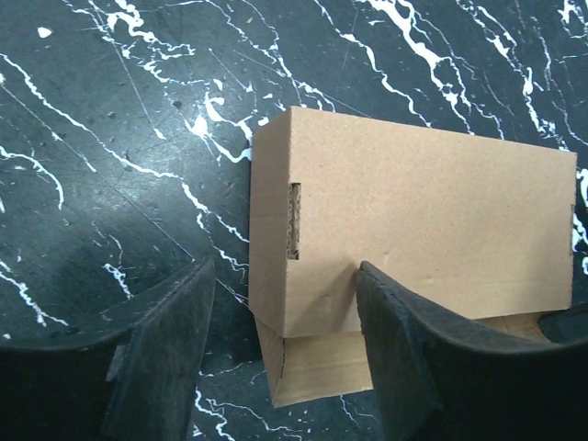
What depth would a depth sensor at the camera report for the spot at pixel (x=280, y=52) in metres? Answer: About 0.193 m
distance the spot at pixel (x=379, y=333) and the spot at pixel (x=280, y=52)
Answer in metres. Answer: About 0.154 m
how far away is the spot at pixel (x=236, y=175) from the camera in this shot
Answer in metres. Answer: About 0.184 m
Which one is less deep in the scene, the spot at pixel (x=379, y=333) or the spot at pixel (x=254, y=83)? Answer: The spot at pixel (x=379, y=333)
Could you work out the distance between the spot at pixel (x=384, y=422) and the spot at pixel (x=141, y=377) in metres? Answer: About 0.070 m
